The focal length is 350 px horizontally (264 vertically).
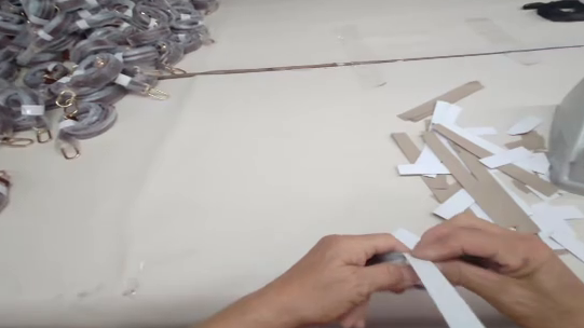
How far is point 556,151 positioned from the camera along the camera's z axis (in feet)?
1.474

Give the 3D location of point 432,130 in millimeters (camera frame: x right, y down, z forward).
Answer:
(214, -70, 518)

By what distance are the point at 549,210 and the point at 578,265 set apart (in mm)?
78

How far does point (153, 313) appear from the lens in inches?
16.04

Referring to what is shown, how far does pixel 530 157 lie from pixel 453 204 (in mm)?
149

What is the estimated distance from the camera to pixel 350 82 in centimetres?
63.2

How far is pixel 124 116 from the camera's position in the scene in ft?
2.122

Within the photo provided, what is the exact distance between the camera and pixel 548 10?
71.1cm

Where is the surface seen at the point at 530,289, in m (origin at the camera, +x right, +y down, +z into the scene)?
(0.154, 0.104, 0.238)

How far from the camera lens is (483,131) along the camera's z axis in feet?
1.653

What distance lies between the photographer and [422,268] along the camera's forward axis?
0.878ft

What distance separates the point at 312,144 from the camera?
531 mm

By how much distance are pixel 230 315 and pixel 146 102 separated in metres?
0.552

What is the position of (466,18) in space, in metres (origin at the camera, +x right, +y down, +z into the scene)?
(0.408, -0.453, 0.742)

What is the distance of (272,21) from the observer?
2.835ft
